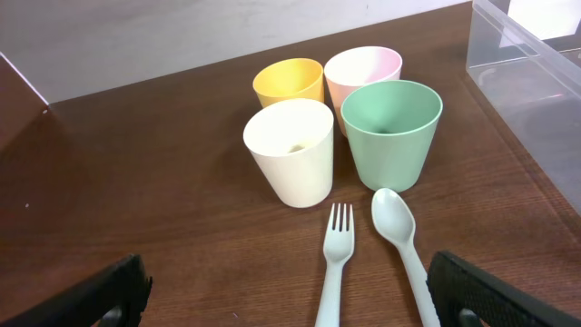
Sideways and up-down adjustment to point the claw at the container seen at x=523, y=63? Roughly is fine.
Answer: Right: 20 cm, up: 4 cm.
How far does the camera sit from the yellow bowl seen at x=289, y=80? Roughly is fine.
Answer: 35 cm.
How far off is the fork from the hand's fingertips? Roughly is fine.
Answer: 17 cm.
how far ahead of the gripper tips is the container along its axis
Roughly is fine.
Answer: 20 cm.
